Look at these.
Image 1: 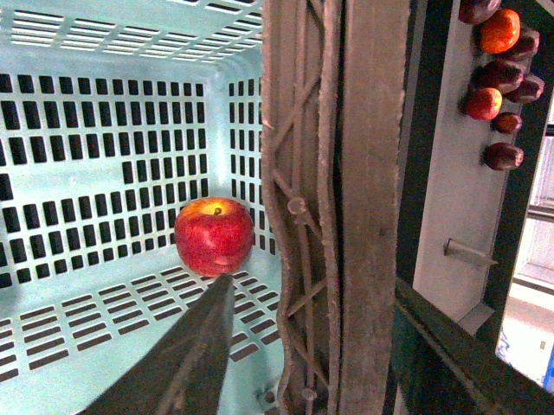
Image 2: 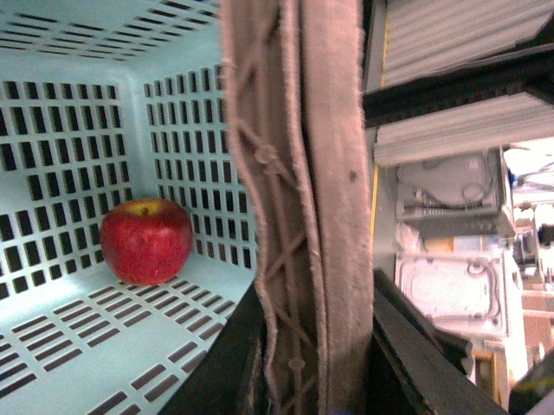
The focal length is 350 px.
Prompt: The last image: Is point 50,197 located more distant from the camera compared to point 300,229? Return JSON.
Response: {"answer": true}

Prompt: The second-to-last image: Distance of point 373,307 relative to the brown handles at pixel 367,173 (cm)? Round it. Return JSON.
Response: {"answer_cm": 3}

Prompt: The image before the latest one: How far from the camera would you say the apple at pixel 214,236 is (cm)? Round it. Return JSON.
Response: {"answer_cm": 33}

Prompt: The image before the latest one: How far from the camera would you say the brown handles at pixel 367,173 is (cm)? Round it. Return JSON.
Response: {"answer_cm": 7}

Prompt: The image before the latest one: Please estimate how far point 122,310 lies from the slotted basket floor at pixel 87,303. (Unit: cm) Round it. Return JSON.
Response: {"answer_cm": 3}

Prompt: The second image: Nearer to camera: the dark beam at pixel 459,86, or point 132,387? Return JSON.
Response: {"answer": "point 132,387"}

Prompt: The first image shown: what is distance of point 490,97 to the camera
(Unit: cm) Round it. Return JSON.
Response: {"answer_cm": 75}

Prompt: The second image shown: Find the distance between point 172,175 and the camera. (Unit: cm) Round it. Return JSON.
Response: {"answer_cm": 34}

